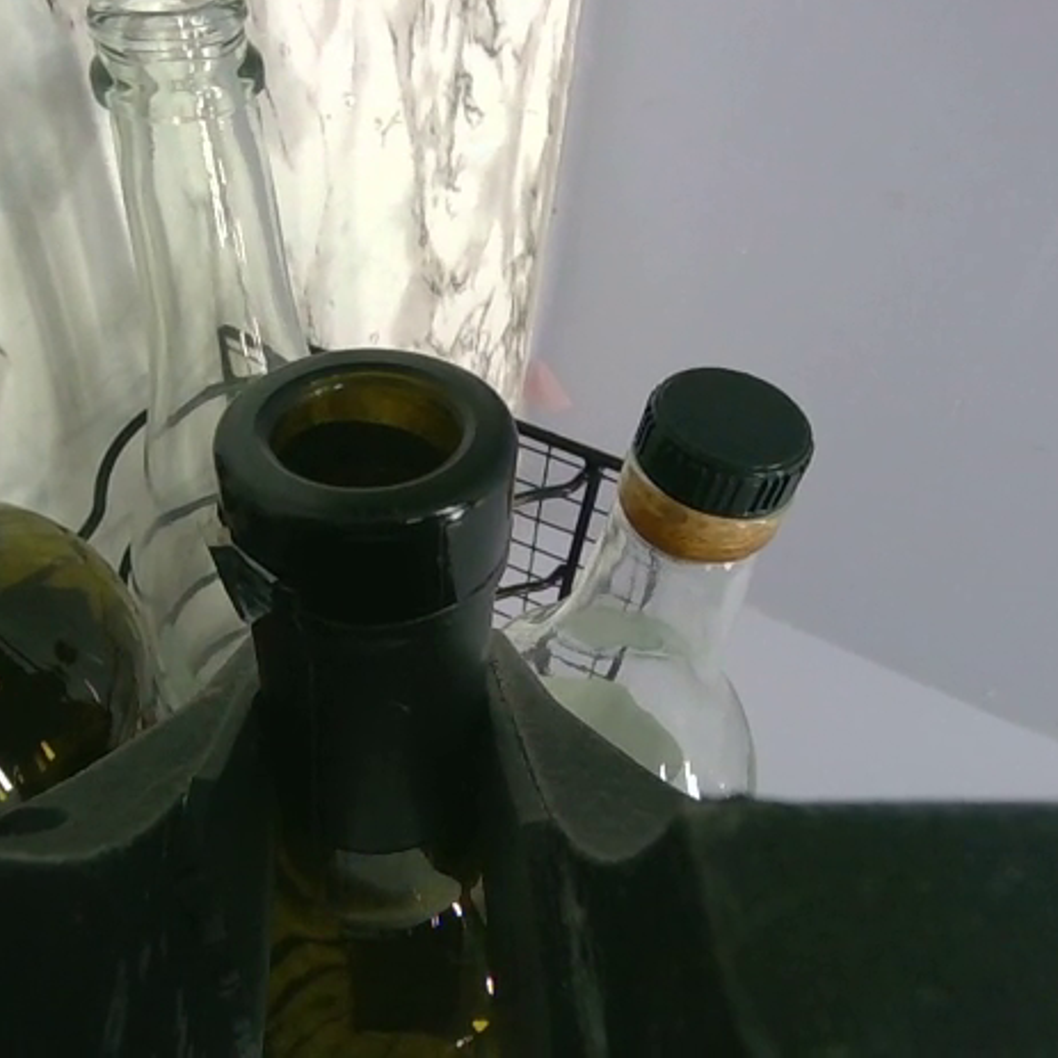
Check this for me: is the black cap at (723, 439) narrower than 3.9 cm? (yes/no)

yes

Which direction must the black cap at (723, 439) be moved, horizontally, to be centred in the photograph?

left

